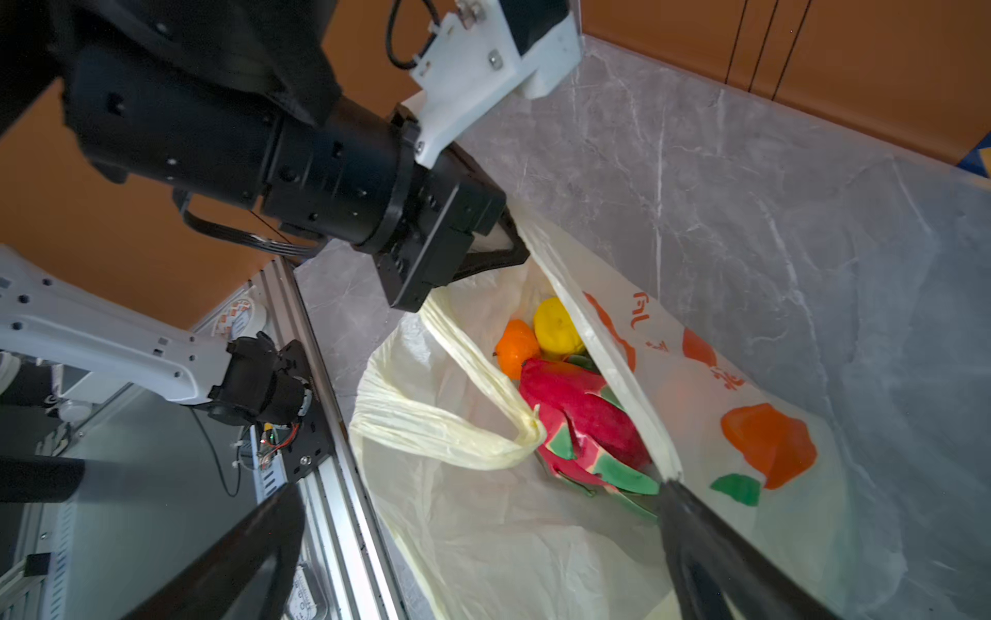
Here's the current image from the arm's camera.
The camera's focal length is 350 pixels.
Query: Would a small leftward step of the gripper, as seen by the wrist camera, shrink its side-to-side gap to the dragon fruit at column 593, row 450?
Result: no
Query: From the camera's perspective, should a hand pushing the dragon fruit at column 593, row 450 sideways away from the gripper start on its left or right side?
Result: left
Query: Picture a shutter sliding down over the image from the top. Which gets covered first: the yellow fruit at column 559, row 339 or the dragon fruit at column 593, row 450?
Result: the yellow fruit
